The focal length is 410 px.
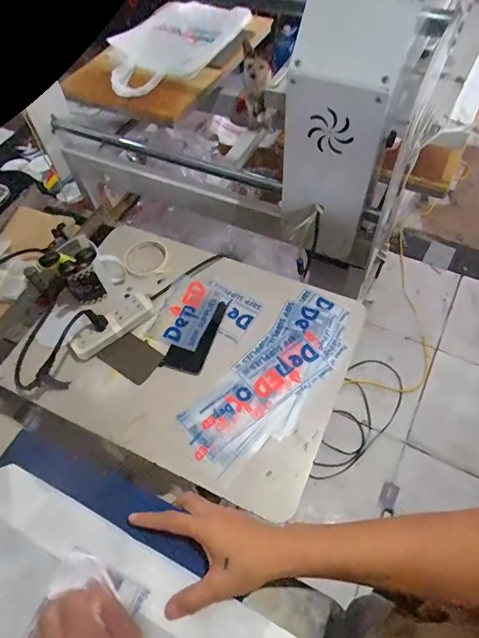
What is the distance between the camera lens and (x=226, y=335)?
2.377 ft

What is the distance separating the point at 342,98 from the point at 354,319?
1.158 feet

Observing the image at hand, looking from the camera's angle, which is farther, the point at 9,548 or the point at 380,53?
the point at 380,53

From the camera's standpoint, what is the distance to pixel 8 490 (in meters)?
0.466

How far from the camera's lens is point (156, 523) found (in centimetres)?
44.0

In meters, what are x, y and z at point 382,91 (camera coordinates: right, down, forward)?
(0.200, -0.320, 0.580)

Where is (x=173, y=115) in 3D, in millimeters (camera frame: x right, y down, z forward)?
(-164, -503, 1019)

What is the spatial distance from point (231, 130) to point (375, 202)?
921mm

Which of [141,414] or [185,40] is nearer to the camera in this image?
[141,414]

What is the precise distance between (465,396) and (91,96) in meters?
1.623

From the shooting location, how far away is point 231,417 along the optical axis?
0.642 metres

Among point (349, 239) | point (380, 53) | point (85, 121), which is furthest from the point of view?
point (85, 121)

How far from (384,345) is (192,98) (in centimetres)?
102.8

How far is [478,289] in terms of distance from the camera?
4.921ft

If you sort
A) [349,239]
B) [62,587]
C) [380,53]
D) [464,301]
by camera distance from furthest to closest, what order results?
[464,301] > [349,239] > [380,53] > [62,587]

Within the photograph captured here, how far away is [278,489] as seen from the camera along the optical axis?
23.15 inches

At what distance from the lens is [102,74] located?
1.142 m

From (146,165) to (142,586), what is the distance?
959mm

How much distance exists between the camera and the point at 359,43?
0.654 meters

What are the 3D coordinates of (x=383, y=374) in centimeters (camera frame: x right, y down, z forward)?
(50.8, 19.6, 145.7)

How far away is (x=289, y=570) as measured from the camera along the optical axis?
15.84 inches

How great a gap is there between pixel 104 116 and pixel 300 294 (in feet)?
2.530
